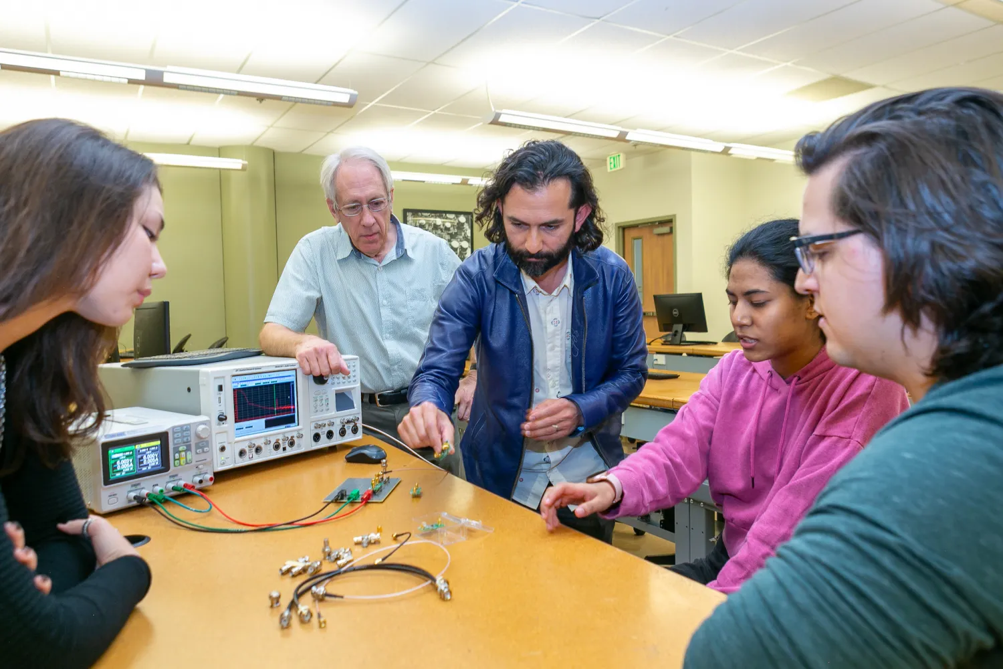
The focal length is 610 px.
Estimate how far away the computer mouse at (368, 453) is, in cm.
176.7
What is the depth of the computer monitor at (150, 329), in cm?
392.4
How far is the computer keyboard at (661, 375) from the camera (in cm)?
381.6
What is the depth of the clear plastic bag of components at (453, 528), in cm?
126.1
